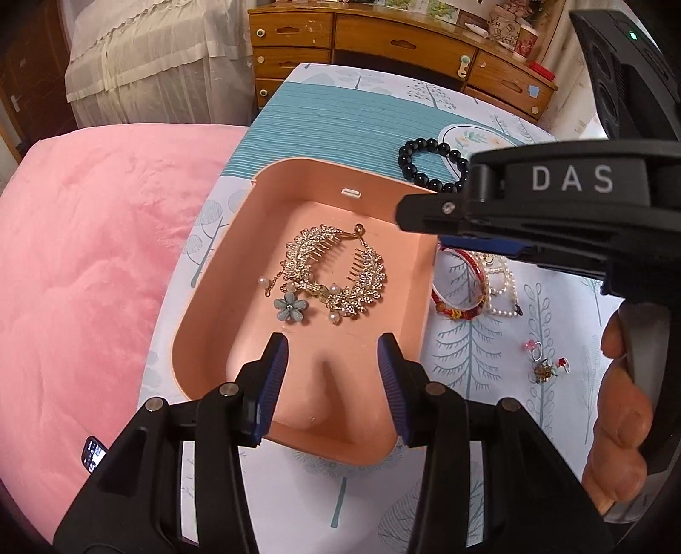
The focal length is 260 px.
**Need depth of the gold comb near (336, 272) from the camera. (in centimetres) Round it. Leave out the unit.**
19

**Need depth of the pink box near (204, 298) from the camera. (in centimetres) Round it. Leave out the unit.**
15

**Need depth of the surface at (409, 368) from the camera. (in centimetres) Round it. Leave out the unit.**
9

